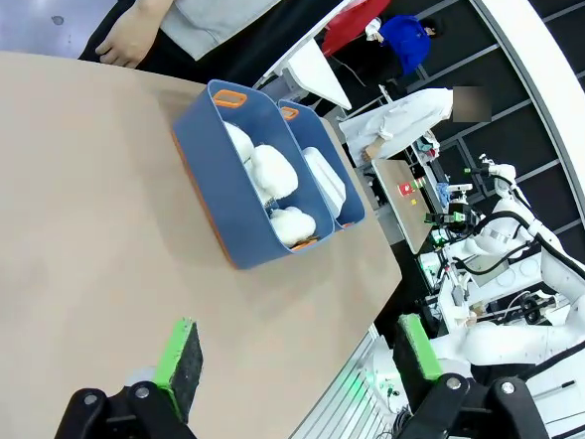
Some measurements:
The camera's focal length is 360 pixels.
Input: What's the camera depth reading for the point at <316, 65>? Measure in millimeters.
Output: 1509
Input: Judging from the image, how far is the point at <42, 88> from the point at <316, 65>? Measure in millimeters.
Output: 1345
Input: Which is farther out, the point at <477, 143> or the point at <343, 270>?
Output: point at <477, 143>
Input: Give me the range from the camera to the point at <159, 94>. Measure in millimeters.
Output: 524
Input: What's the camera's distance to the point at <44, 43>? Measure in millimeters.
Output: 1245
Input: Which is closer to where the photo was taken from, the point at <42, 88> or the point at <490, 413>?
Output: point at <490, 413>
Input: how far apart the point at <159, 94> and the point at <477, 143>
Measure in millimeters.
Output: 4679
